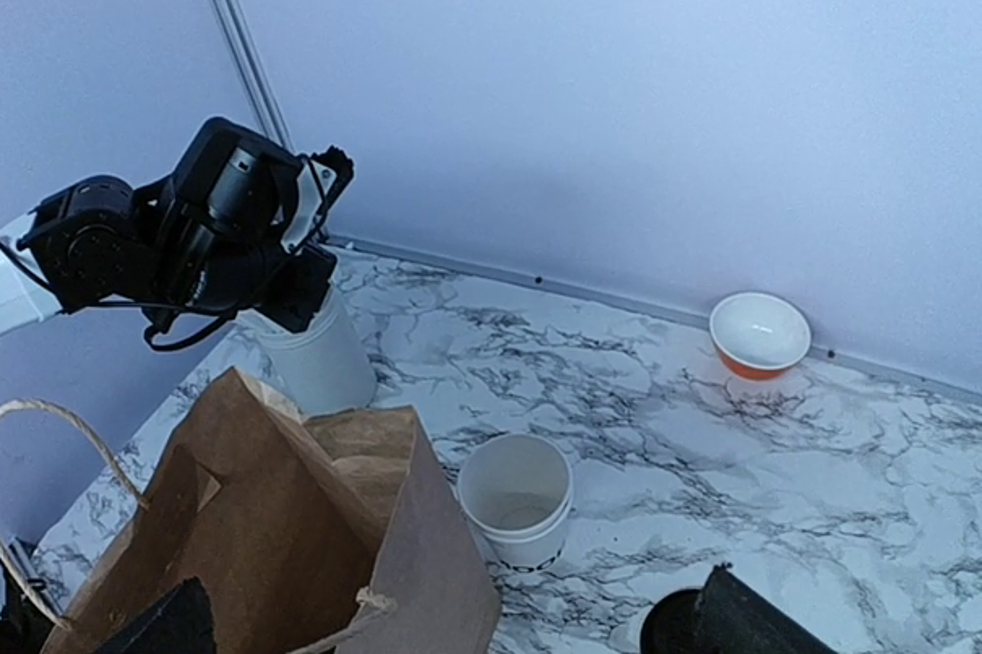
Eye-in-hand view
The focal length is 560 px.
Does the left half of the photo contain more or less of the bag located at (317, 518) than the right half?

More

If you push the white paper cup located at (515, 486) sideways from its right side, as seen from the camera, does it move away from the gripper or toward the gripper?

Toward the gripper

